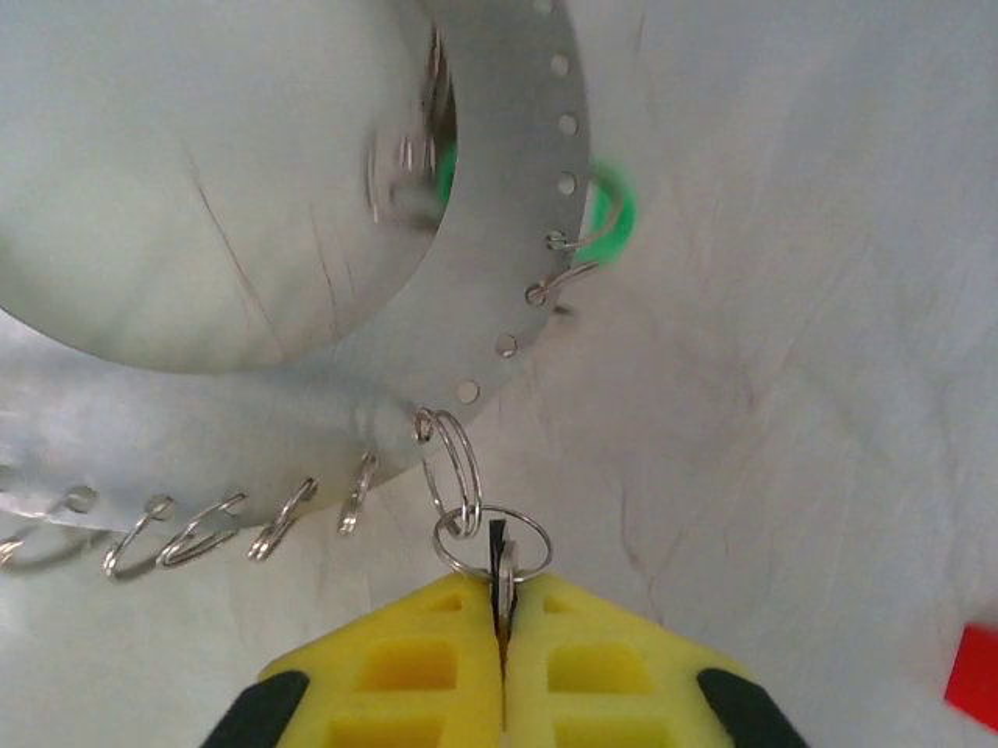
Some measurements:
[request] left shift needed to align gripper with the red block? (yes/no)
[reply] no
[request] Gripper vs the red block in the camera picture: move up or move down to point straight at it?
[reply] down
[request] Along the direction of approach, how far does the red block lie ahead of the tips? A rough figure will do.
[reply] approx. 8 cm
